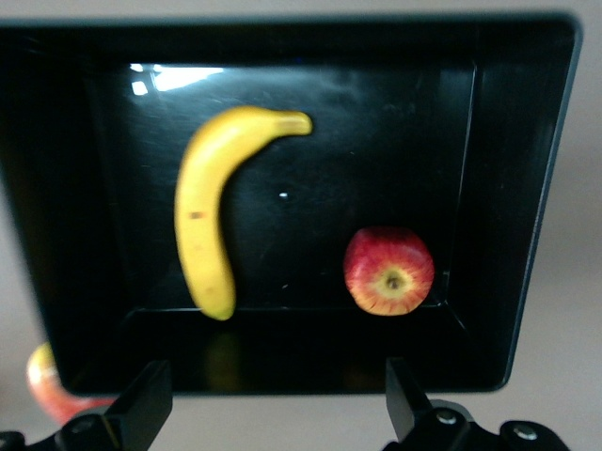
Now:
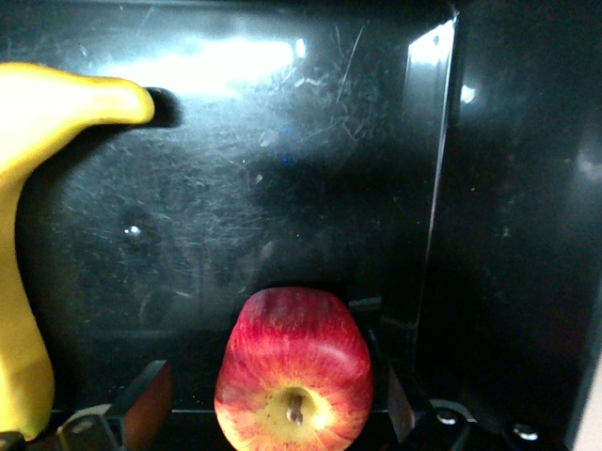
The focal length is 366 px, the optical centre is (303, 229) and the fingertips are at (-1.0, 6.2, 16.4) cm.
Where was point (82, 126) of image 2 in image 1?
[274, 137]
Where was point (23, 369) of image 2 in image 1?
[230, 275]
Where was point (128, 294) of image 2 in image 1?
[279, 234]
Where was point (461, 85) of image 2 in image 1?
[478, 106]
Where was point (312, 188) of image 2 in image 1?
[391, 167]
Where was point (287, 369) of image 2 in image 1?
[392, 258]
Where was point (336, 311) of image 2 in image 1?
[411, 234]
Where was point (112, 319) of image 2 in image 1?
[269, 250]
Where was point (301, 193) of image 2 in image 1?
[384, 170]
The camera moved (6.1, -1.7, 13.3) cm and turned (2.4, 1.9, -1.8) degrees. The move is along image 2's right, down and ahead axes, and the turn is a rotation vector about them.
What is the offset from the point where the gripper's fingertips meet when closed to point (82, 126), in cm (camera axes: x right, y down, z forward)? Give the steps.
Same point in image 1: (274, 137)
Lens distortion: small
With the camera's turn undone = (274, 137) rotated by (-2.4, -1.9, 1.8) degrees = (265, 152)
Parallax in x = 265 − 82 = 183 px
Pixels from centre = 265 − 303 = -38 px
Depth = (focal length × move right − pixels from centre × move ahead) ÷ parallax = (366 × 6.1 − (-38) × 13.3) ÷ 183 = (2232.6 − (-505.4)) ÷ 183 = 2738 ÷ 183 = 15.0 cm
Right of the camera ≈ -9.2 cm
Down from the camera ≈ -4.3 cm
Offset = (right, down, depth) − fingertips = (-9.2, -4.3, 15.0) − (-1.0, 6.2, 16.4) = (-8.2, -10.5, -1.4) cm
If I closed now, would that point be between the fingertips? no
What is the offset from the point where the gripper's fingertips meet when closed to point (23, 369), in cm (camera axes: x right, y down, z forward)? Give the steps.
Same point in image 1: (230, 275)
Lens distortion: small
With the camera's turn undone = (230, 275) rotated by (-2.4, -1.9, 1.8) degrees = (215, 289)
Parallax in x = 215 − 23 = 192 px
Pixels from centre = 215 − 303 = -88 px
Depth = (focal length × move right − pixels from centre × move ahead) ÷ parallax = (366 × 6.1 − (-88) × 13.3) ÷ 192 = (2232.6 − (-1170.4)) ÷ 192 = 3403 ÷ 192 = 17.7 cm
Right of the camera ≈ -13.7 cm
Down from the camera ≈ 6.9 cm
Offset = (right, down, depth) − fingertips = (-13.7, 6.9, 17.7) − (-1.0, 6.2, 16.4) = (-12.7, 0.7, 1.3) cm
If I closed now, would that point be between the fingertips? no
